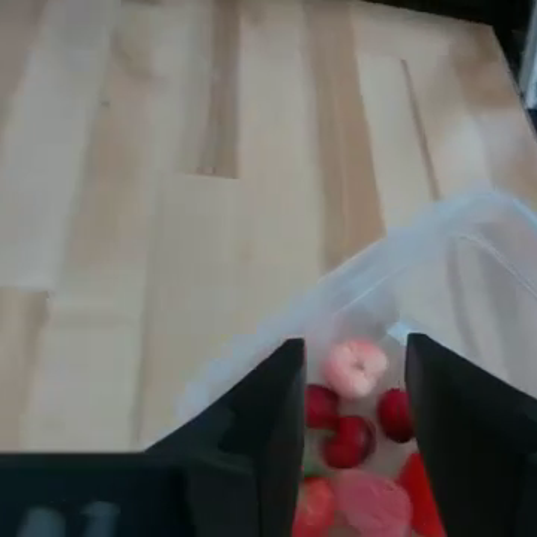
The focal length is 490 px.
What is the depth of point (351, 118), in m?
0.34
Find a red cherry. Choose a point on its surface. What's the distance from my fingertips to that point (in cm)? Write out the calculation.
Where the fingertips would meet: pixel (354, 357), depth ~ 11.0 cm
Red cherry: pixel (396, 422), depth ~ 21.7 cm
Ahead = object depth - fingertip depth = 21.7 - 11.0 = 10.7 cm
Right of the fingertips ~ 2.9 cm
Down from the fingertips ~ 4.8 cm
Total distance = sqrt(ahead**2 + right**2 + down**2) = sqrt(10.7**2 + 2.9**2 + 4.8**2) = 12.1 cm
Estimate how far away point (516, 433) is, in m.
0.06
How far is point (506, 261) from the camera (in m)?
0.22
